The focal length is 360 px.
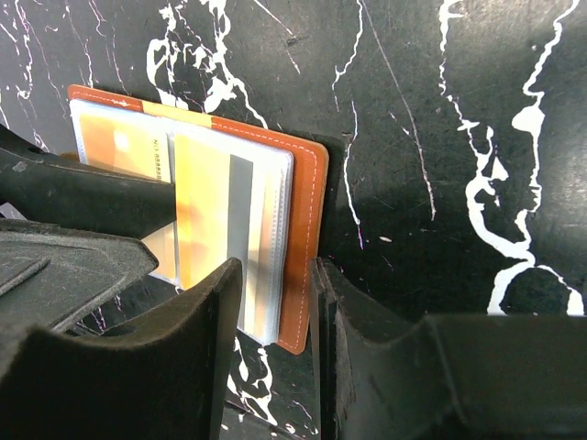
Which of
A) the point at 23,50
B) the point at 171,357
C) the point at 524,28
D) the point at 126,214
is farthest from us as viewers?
the point at 23,50

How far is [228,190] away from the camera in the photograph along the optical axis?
15.2 cm

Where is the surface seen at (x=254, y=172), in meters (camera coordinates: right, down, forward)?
(-0.015, -0.020, 0.141)

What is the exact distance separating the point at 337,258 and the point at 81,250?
9.3 cm

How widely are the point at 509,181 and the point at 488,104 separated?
2.3cm

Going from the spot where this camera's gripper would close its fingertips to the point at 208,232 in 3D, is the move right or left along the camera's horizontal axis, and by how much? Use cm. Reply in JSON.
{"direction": "left", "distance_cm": 3.2}

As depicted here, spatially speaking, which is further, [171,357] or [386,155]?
[386,155]

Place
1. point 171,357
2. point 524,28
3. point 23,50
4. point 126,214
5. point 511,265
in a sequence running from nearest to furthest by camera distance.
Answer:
point 171,357 < point 524,28 < point 511,265 < point 126,214 < point 23,50

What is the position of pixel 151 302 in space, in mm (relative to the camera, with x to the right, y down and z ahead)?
(-97, 53, 244)

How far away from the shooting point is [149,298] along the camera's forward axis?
0.244m

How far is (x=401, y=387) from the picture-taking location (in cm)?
4.8

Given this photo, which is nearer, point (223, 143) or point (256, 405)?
point (223, 143)

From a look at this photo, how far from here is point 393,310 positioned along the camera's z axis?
141 millimetres

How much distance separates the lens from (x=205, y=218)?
166 millimetres

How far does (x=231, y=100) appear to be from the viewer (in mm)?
147

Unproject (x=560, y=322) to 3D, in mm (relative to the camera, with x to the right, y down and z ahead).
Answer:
(25, 9, 34)

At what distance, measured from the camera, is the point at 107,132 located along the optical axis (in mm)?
181

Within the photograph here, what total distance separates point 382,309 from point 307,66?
0.278ft

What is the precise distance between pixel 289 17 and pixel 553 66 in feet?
0.261

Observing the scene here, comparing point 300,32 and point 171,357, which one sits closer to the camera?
point 171,357

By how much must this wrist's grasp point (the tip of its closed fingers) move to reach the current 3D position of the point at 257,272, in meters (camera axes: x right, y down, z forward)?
(-0.008, 0.005, 0.011)

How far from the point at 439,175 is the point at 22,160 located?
0.182 metres

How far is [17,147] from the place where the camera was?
0.172 m

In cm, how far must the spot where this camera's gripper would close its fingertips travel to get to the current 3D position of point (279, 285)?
1.5

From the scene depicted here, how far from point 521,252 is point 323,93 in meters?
0.081

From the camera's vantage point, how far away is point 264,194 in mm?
143

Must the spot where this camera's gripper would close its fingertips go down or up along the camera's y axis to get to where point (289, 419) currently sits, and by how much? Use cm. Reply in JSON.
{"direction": "down", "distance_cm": 9.6}
